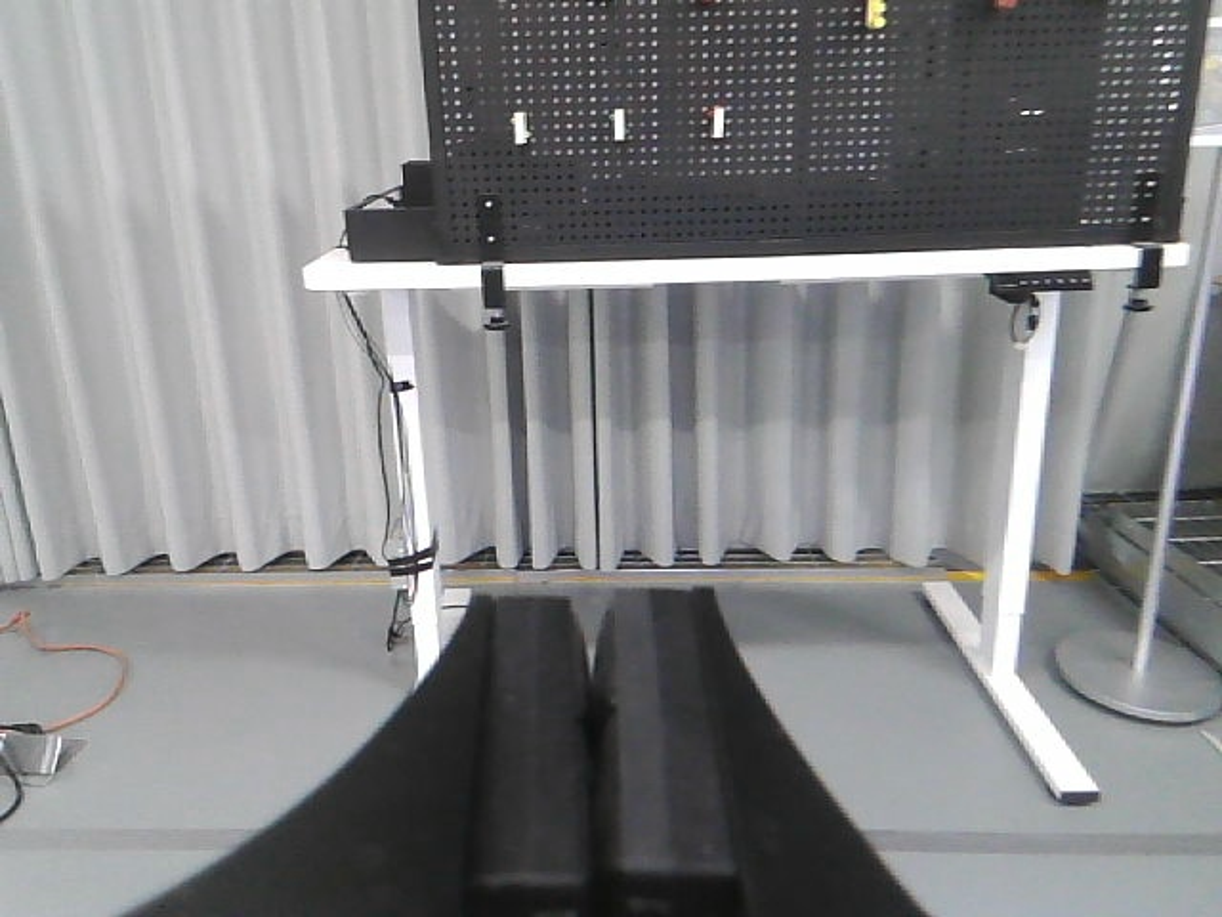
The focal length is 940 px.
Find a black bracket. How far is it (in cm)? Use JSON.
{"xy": [489, 220], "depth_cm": 125.0}
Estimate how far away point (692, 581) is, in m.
2.053
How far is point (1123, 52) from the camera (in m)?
1.191
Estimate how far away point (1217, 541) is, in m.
1.874
